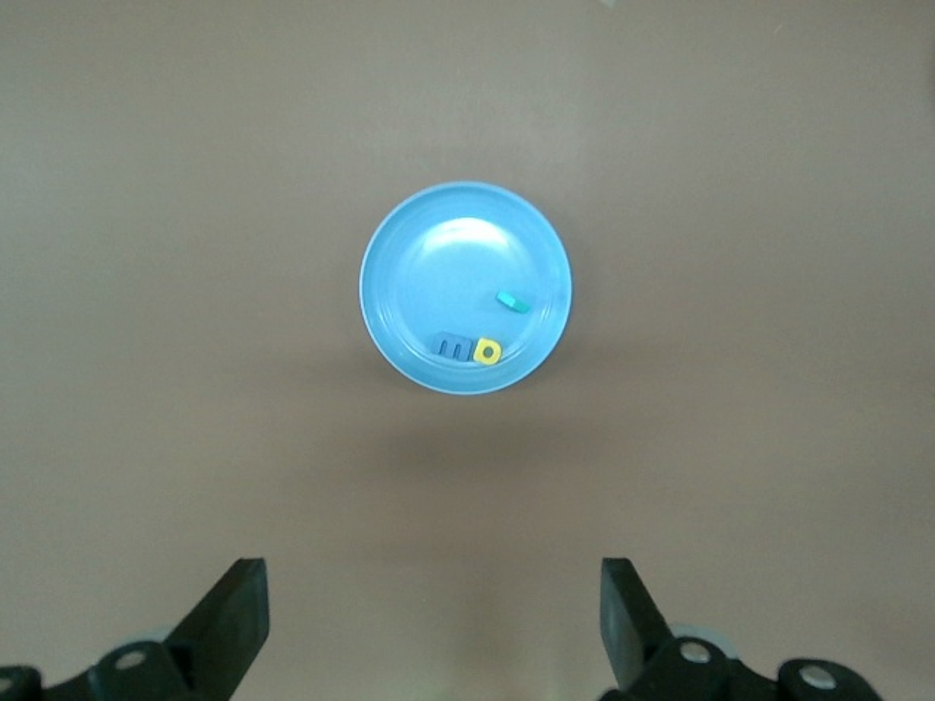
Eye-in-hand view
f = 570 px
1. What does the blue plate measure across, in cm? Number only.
19.7
